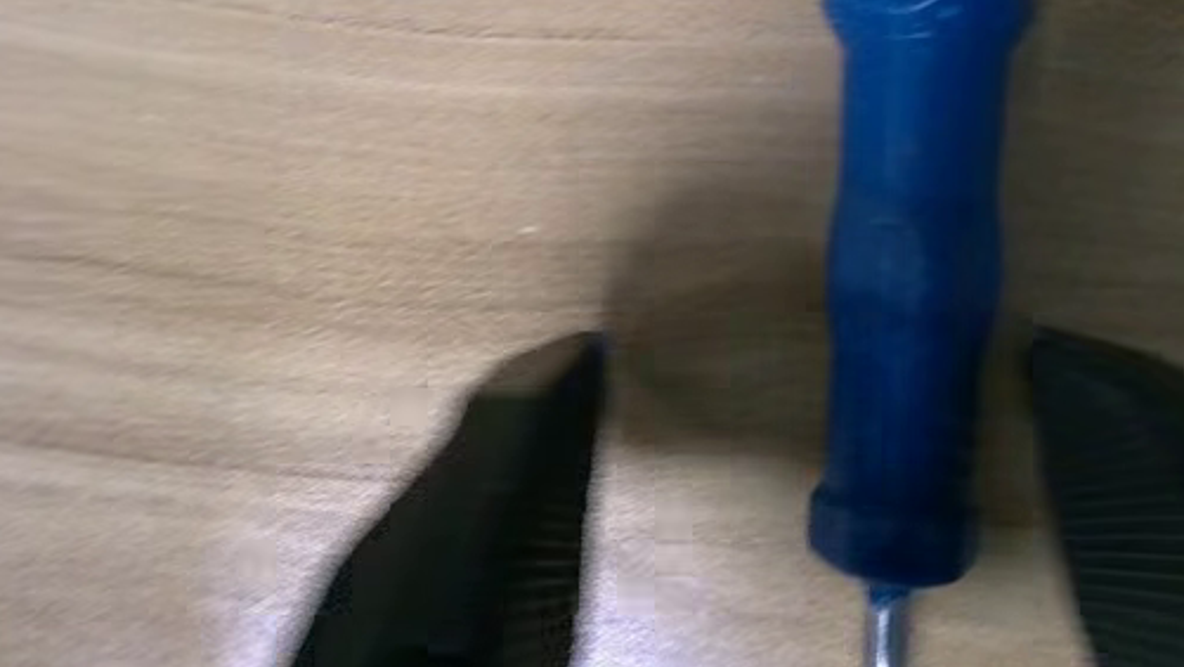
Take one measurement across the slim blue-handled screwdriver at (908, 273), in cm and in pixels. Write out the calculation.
Real size ≈ 1.7 cm
Edges: (831, 271), (1001, 276)
Apparent size = √((1001 - 831)² + (276 - 271)²) = 170 px
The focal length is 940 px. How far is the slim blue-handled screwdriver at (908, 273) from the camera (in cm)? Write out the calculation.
Distance = focal length × real size / apparent size = 940 × 1.7 / 170 = 9.4 cm
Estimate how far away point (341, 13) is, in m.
0.105
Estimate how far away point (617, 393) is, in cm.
10.4
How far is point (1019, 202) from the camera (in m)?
0.101
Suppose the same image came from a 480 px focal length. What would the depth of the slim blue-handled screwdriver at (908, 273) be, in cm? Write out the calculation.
Distance = focal length × real size / apparent size = 480 × 1.7 / 170 = 4.8 cm
